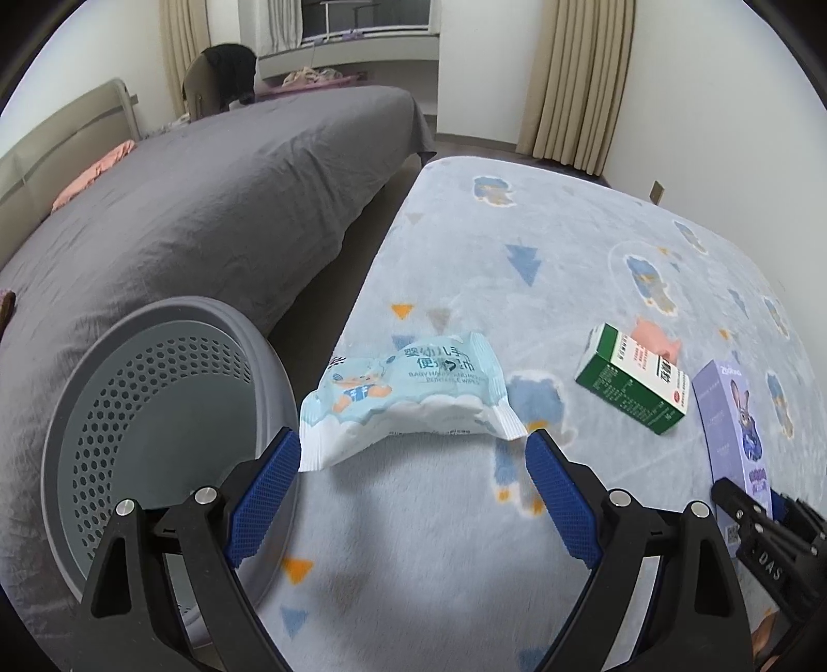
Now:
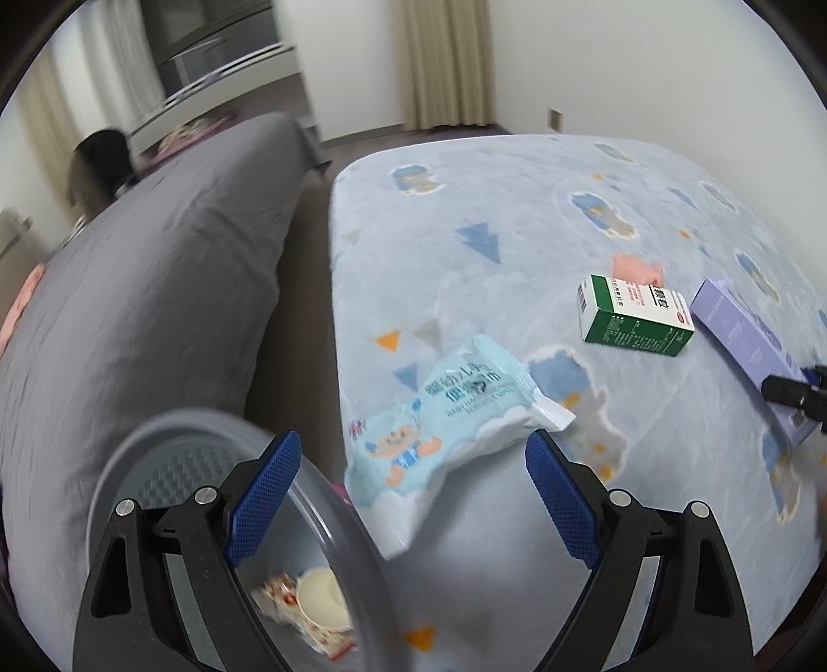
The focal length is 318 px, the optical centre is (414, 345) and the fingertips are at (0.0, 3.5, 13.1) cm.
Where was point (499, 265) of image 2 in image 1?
[529, 287]
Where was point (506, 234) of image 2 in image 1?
[549, 265]
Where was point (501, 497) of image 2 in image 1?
[430, 478]
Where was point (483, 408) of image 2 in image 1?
[442, 383]
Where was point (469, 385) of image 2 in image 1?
[441, 361]
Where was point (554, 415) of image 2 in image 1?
[508, 424]
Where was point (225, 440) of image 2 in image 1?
[233, 336]
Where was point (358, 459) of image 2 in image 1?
[324, 385]
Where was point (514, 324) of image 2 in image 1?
[517, 340]
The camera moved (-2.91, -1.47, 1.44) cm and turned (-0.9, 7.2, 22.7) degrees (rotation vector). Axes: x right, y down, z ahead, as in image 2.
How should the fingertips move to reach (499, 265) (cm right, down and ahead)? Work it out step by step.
Match in image 1: (529, 287)
Lens distortion: small
Corrected for the turn = (529, 287) rotated by (0.9, -7.2, -22.7) degrees = (456, 253)
Parallax in x = 456 − 499 = -43 px
Pixels from centre = 456 − 414 = 42 px
Depth = (focal length × move right − pixels from centre × move ahead) ÷ parallax = (318 × (-2.91) − 42 × 1.44) ÷ (-43) = (-925.38 − 60.48) ÷ (-43) = -985.86 ÷ (-43) = 22.9 cm
Right of the camera ≈ 6.5 cm
Down from the camera ≈ -6.1 cm
From the fingertips = (right, down, depth) − fingertips = (6.5, -6.1, 22.9) − (0.0, 3.5, 13.1) = (6.5, -9.6, 9.8) cm
Between the fingers? no
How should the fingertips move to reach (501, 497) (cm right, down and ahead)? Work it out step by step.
Match in image 1: (430, 478)
Lens distortion: too large to triangulate
Depth by eye ≈ 14.1 cm
Right of the camera ≈ 4.3 cm
Down from the camera ≈ 7.5 cm
From the fingertips = (right, down, depth) − fingertips = (4.3, 7.5, 14.1) − (0.0, 3.5, 13.1) = (4.3, 4.0, 1.0) cm
Between the fingers? no
